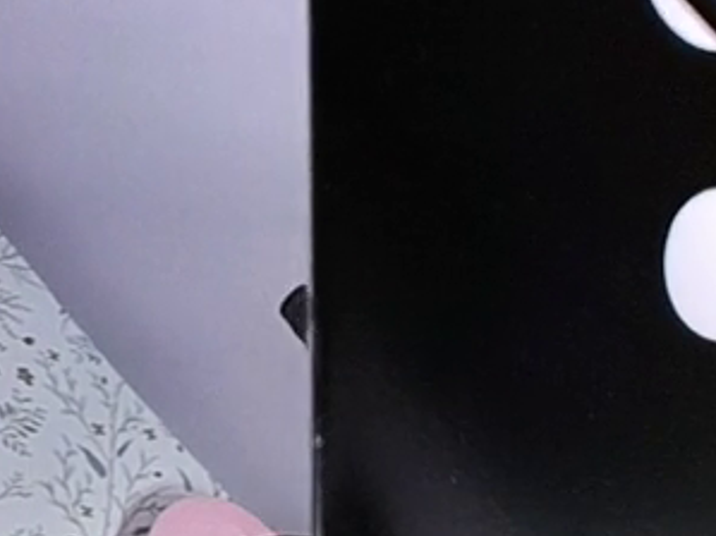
- How far is point (700, 372) from where the picture was taken? Answer in cm. A rough figure will do.
- around 11 cm
- What's the distance from my viewpoint to point (623, 386)? Answer in cm. A rough figure will do.
- around 11 cm
- From this vantage point, how far off is point (70, 324)? Answer in cm. A rough figure will do.
- around 72 cm
- In three-dimensional space, how far apart are point (700, 372) and point (130, 211)? Answer in cm. A rough figure will do.
- around 68 cm
- Estimate the distance from the camera to point (642, 22). Answer in cm. A rough figure will do.
- around 11 cm
- Find the depth of point (130, 211). Answer in cm. A rough figure will do.
- around 74 cm
